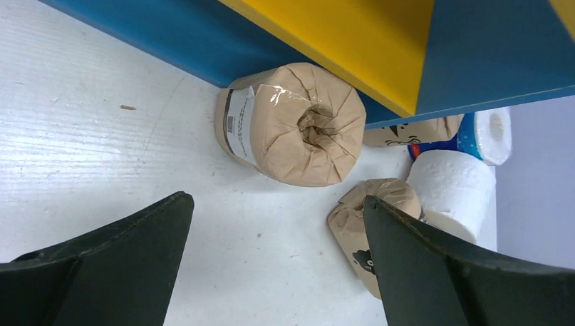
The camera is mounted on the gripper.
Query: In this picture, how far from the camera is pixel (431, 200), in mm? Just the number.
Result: 401
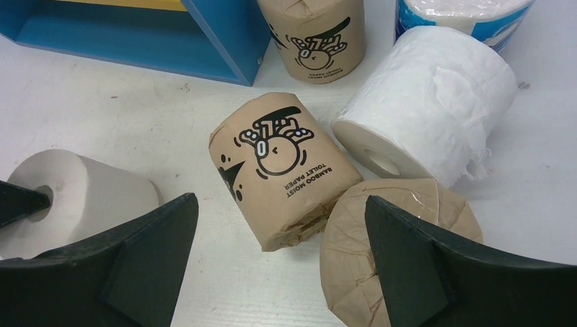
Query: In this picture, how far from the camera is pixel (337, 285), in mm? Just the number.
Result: 183
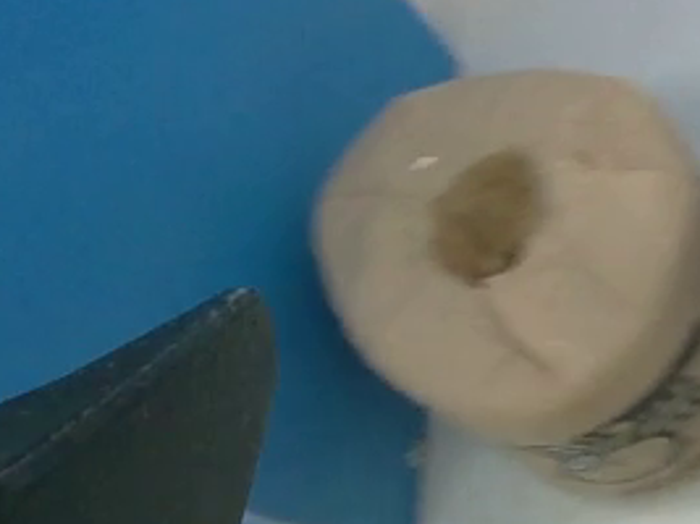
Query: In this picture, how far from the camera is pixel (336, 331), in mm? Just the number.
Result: 365
